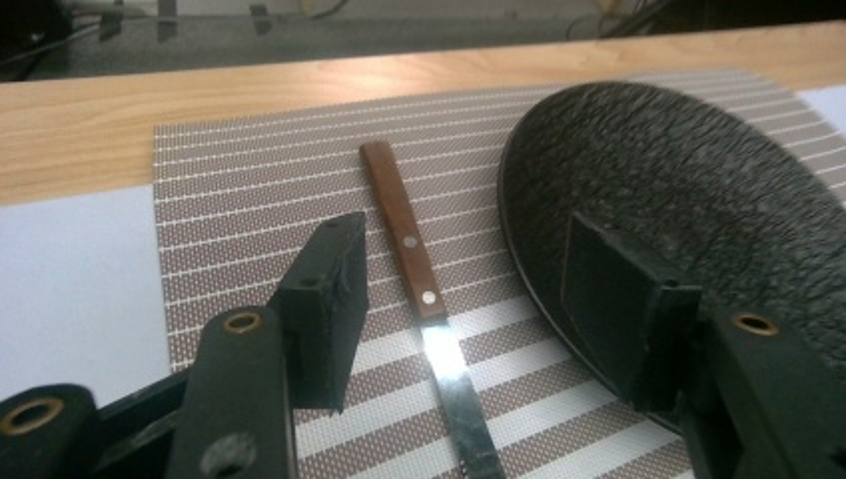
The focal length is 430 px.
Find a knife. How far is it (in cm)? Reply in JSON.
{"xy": [459, 400], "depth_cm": 17.5}
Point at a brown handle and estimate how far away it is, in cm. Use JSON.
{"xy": [378, 154], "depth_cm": 22.2}
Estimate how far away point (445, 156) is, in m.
0.24
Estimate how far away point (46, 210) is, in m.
0.19
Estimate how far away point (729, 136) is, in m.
0.27
